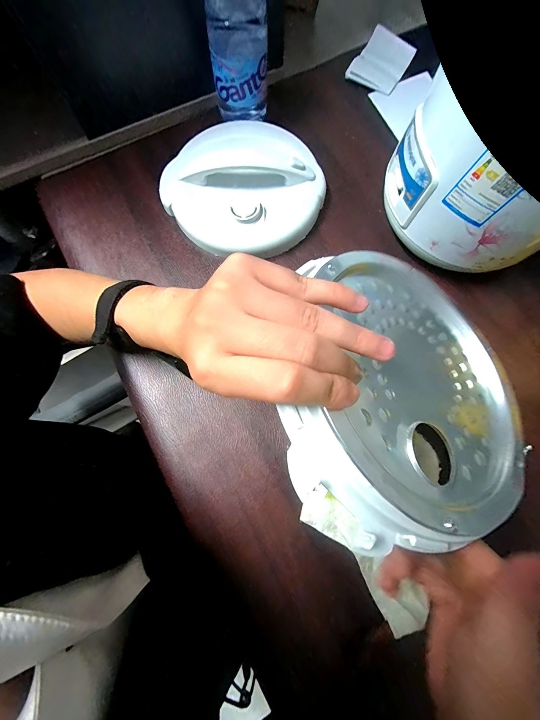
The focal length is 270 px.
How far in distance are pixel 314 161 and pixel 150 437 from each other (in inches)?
15.89

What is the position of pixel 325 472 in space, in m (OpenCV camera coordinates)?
(0.027, 0.055, 0.135)

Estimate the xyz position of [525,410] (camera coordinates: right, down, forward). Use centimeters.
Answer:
(32.8, 6.5, 35.0)

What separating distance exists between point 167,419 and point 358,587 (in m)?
0.266

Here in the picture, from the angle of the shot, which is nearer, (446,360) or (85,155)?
(446,360)

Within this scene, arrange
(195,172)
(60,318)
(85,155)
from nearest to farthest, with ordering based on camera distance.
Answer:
(60,318) → (195,172) → (85,155)

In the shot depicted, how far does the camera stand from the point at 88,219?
14.29 inches

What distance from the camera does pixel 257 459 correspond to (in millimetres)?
305

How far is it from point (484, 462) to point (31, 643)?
0.257 meters

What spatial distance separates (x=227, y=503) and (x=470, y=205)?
385 millimetres

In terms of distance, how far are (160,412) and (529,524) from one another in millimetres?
487

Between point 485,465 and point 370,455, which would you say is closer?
point 370,455

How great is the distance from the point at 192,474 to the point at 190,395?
3.42 inches

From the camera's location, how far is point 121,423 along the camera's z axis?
17.27 inches

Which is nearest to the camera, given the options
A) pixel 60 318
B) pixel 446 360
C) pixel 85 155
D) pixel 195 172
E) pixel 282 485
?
pixel 446 360

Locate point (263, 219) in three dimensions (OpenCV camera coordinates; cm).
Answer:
(-0.8, -17.5, 34.1)

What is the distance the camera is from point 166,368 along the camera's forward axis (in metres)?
0.326

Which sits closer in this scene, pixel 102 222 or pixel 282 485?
pixel 282 485

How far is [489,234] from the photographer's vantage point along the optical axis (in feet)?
0.898

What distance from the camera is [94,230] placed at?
36.1cm

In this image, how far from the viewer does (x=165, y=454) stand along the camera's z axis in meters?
0.305

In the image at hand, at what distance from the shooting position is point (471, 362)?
0.713 ft

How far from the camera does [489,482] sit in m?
0.166
